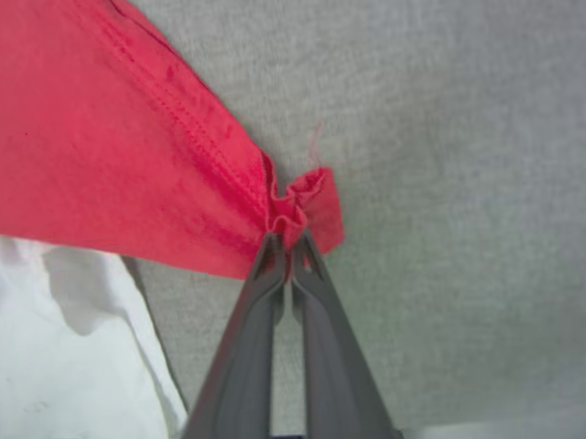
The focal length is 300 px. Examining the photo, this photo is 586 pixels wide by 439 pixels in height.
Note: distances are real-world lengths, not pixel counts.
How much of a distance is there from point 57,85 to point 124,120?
35 millimetres

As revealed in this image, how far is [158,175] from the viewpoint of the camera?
0.121m

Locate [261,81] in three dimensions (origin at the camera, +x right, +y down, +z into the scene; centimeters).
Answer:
(-1.2, -5.3, 11.3)

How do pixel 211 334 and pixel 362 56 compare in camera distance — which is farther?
pixel 211 334

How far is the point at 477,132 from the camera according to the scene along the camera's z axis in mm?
106

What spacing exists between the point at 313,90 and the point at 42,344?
171 millimetres

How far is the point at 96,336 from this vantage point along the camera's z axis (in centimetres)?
13.4

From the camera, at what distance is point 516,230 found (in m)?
0.111

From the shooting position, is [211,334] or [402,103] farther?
[211,334]

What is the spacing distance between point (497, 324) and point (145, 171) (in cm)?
15.4

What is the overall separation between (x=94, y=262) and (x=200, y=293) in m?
0.054

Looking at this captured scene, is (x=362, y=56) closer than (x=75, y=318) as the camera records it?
Yes

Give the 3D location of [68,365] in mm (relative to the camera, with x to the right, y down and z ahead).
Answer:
(-107, 70, 137)

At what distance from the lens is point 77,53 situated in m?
0.117

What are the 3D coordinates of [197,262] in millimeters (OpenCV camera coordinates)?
(-41, 18, 127)

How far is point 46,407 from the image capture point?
14.1 centimetres

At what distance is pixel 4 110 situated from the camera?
0.405 ft

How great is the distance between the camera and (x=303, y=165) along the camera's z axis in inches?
4.56

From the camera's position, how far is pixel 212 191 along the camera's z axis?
0.392ft

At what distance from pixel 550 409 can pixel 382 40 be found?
158 millimetres

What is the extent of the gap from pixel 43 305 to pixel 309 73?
6.20 inches
